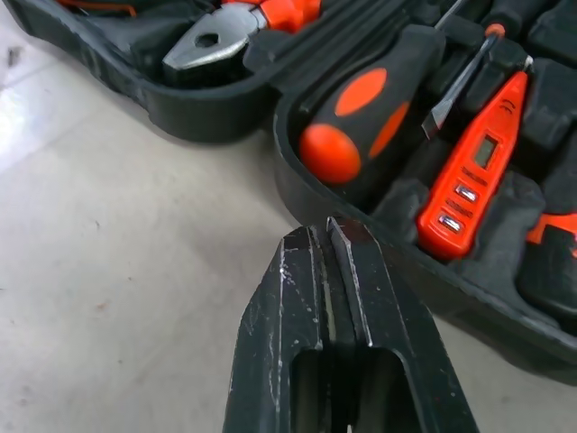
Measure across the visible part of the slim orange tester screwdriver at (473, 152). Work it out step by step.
True size ≈ 1.9 cm
Edge pixels: (456, 145), (506, 167)
Size in the image = √((506 - 456)² + (167 - 145)²) = 55 px
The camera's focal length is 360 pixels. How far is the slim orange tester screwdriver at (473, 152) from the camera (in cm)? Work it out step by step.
Depth = focal length · true size / size in the image = 360 · 1.9 / 55 = 12.4 cm
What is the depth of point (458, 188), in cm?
11.6
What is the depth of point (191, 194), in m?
0.12
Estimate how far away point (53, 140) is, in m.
0.12
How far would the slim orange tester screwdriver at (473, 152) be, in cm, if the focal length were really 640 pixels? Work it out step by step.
Depth = focal length · true size / size in the image = 640 · 1.9 / 55 = 22.1 cm
